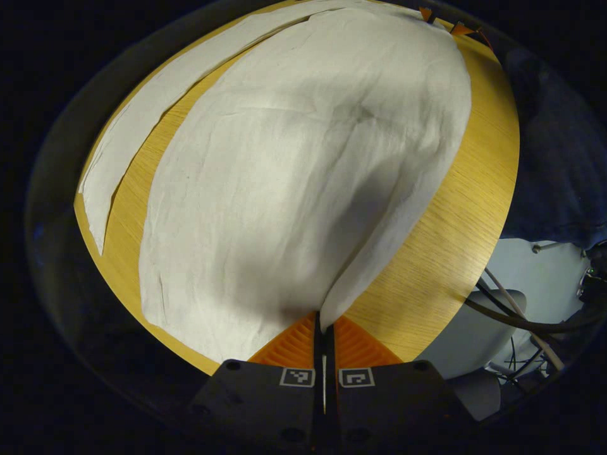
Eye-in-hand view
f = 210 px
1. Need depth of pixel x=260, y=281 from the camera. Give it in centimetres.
15.0 centimeters
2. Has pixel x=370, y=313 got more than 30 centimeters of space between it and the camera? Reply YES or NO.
NO
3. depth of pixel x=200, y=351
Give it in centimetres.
17.7 centimeters
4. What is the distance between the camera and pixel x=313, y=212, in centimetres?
13.9 centimeters
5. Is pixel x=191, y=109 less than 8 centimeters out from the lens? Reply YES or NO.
NO
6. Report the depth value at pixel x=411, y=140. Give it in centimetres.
12.6 centimeters
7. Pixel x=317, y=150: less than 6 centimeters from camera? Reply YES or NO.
NO
